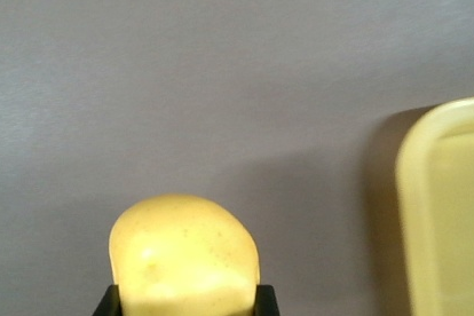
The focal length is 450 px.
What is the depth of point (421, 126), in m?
0.233
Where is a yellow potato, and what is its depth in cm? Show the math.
Location: (181, 259)
Edge pixels: (121, 312), (254, 312)
Size in the image = 254 − 121 = 133 px
Physical size ≈ 4.3 cm
Distance from the camera = focal length × physical size / size in the image = 450 × 4.3 / 133 = 14.5 cm
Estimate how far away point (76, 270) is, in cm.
26.7
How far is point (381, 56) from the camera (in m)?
0.250
